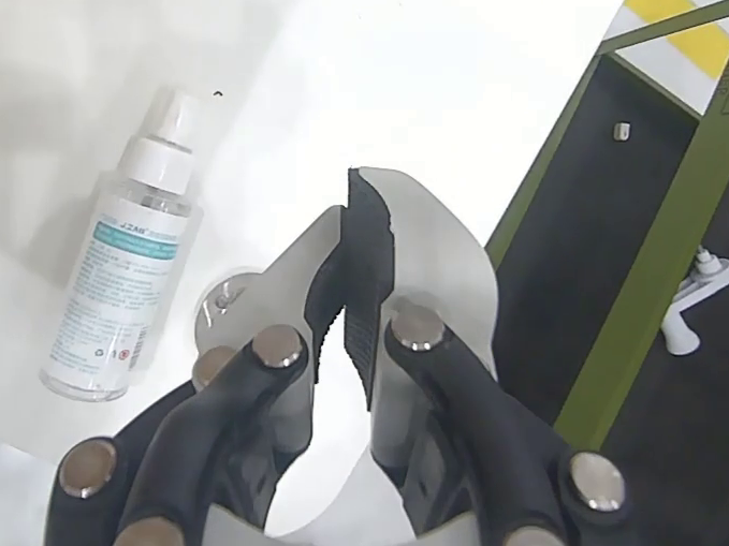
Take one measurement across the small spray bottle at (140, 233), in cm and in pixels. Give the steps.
Actual size: about 14.7 cm
Endpoints: (83, 402), (188, 94)
Apparent size = sqrt((188 - 83)^2 + (402 - 94)^2) = 325 px
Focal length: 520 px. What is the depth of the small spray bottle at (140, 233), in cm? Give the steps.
Depth = focal length * actual size / apparent size = 520 * 14.7 / 325 = 23.5 cm
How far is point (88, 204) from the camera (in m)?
0.248
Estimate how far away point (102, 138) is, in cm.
24.6
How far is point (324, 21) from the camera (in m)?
0.261
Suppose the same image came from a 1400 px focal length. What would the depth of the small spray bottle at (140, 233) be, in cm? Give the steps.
Depth = focal length * actual size / apparent size = 1400 * 14.7 / 325 = 63.3 cm
